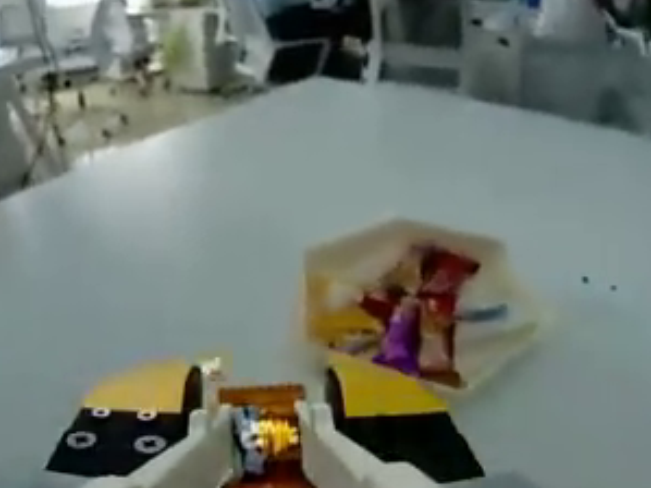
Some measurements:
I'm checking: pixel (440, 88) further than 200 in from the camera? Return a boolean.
false

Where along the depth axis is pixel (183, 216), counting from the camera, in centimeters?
52.1 cm

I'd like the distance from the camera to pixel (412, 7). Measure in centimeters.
175.2 cm

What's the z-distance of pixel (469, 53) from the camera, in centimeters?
180.9 cm

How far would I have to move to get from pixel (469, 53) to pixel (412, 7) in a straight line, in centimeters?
31.6 cm

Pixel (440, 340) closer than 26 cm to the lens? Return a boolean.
false

